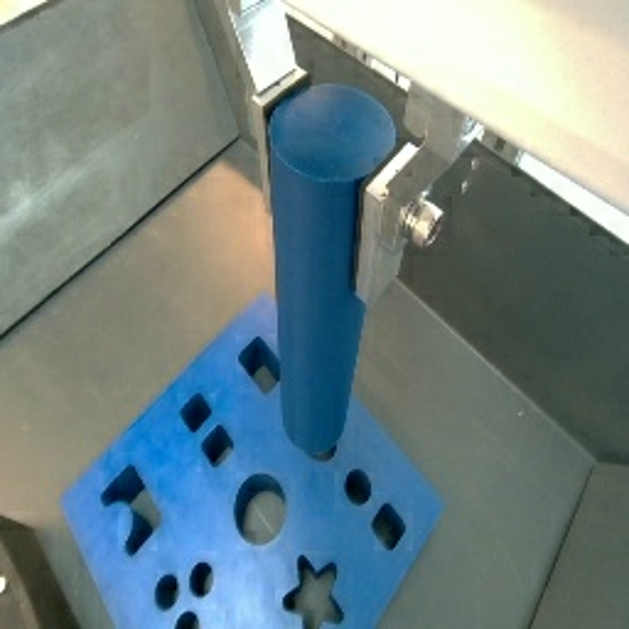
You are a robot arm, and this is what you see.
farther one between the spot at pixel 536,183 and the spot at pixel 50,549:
the spot at pixel 50,549
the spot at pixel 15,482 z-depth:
365 millimetres
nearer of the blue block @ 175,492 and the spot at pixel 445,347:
the blue block @ 175,492
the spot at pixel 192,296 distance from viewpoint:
450 millimetres
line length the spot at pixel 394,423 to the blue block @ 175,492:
214 millimetres
